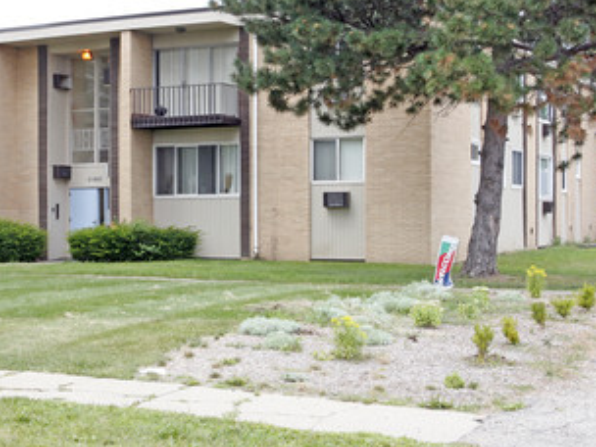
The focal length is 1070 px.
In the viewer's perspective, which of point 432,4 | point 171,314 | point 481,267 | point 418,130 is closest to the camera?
point 171,314

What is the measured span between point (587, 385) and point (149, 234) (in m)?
19.8

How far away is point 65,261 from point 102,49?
6390 mm

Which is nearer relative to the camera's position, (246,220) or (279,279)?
(279,279)

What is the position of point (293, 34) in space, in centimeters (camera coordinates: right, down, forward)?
(-9, -348, 1969)

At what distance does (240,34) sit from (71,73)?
19.5 feet

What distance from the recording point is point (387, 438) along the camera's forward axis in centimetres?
685

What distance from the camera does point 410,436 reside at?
708 cm

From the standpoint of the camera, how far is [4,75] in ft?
103

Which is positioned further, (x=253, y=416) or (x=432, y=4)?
(x=432, y=4)

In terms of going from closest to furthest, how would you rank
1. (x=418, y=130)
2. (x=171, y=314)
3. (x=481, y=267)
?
(x=171, y=314) < (x=481, y=267) < (x=418, y=130)

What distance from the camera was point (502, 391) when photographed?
9.07 meters

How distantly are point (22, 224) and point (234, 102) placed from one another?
6859mm

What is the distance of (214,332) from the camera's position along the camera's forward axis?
12.0 m

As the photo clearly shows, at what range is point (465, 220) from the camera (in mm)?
29716

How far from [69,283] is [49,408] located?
12.1 m

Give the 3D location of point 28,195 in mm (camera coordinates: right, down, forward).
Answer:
(-8119, -837, 31745)

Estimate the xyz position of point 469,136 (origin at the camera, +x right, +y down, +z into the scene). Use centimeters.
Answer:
(467, -242, 3022)

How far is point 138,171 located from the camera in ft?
99.1

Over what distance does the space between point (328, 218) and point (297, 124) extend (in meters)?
2.64

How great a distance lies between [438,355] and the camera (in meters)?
10.7

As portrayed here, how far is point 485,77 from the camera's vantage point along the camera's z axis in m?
17.7

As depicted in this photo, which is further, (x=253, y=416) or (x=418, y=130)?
(x=418, y=130)
